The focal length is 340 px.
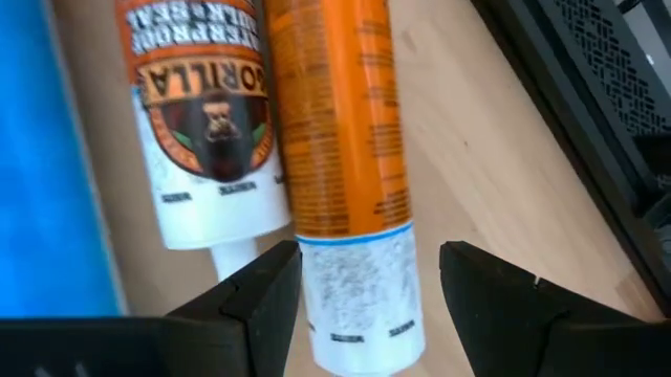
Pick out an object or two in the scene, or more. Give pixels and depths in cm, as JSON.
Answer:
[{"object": "plainer orange tube", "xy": [346, 157], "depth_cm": 11.1}, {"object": "orange-and-white Gorilla tube", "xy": [204, 127], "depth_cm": 10.6}]

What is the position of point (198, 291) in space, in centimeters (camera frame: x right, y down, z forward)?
(-6.2, 4.6, 15.1)

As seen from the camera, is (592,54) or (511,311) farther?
(592,54)

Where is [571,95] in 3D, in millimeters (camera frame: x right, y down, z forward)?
(110, -44, 156)

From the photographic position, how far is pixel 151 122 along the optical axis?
0.346 ft

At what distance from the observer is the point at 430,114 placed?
158mm

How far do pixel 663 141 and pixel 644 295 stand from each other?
0.273ft

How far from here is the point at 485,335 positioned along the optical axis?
3.02 inches

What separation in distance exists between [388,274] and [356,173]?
0.037 metres

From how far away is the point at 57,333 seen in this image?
0.034 meters

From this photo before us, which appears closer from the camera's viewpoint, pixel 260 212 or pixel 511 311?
pixel 511 311

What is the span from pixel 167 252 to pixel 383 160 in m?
0.104

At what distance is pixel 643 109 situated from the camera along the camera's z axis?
0.159 m

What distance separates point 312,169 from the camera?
11.4 cm

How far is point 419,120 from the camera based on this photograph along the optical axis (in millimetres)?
158

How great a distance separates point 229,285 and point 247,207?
4.7 cm

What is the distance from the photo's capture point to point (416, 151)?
0.159m

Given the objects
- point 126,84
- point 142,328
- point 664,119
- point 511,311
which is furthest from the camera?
point 664,119
